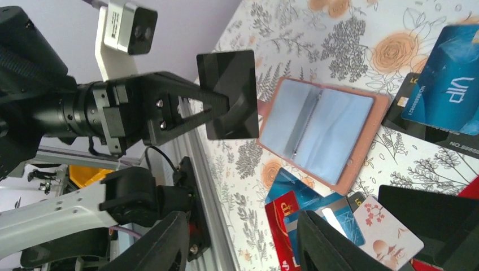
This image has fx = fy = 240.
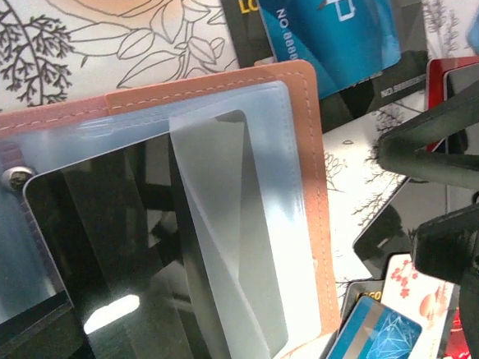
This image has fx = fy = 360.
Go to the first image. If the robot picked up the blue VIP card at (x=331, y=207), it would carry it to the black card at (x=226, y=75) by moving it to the left in the frame.
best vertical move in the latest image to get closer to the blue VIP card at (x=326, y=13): up
